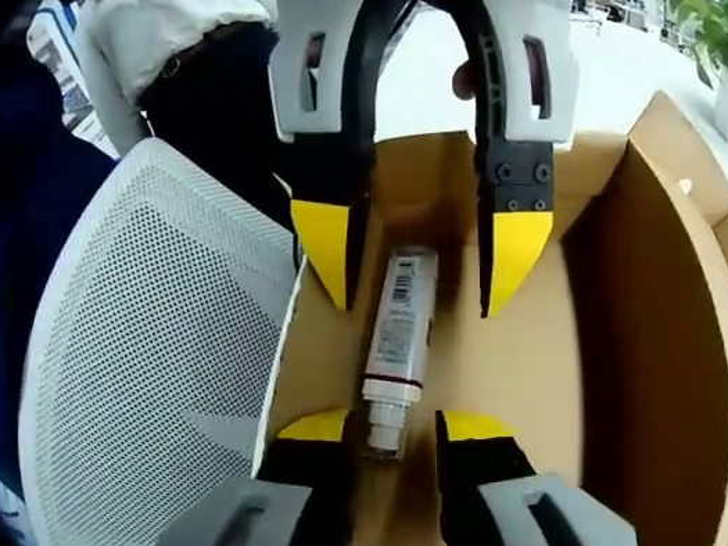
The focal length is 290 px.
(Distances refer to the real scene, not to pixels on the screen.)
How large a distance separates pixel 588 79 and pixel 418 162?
42.8 cm

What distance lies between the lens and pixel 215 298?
0.210 m

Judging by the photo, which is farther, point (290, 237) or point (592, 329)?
point (290, 237)

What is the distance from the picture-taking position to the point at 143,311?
166mm

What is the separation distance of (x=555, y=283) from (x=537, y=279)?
0.041 feet

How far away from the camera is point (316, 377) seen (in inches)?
4.33

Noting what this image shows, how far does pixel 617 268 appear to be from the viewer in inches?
4.54

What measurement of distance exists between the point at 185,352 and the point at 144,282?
0.199 ft

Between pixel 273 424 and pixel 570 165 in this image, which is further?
pixel 570 165

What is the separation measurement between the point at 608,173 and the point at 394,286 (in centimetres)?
13.7

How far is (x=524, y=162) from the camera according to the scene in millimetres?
72

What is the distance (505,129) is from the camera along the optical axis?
0.068m

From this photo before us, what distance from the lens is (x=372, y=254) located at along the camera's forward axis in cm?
17.0

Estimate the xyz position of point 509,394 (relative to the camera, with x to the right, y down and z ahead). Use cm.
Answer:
(7.7, 6.5, 13.3)

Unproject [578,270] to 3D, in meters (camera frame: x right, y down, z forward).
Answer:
(0.137, -0.003, 0.150)

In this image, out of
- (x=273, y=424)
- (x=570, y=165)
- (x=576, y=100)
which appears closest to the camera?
(x=576, y=100)

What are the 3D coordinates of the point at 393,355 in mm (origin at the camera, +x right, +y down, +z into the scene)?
(14, 40, 136)

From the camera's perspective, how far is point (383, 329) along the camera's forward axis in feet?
0.475

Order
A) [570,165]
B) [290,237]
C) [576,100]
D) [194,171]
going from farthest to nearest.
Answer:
[290,237], [194,171], [570,165], [576,100]

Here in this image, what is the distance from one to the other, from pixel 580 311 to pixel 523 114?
0.431 ft

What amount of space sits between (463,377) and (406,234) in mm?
96

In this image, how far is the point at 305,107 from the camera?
0.259 feet

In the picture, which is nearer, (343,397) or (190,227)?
(343,397)
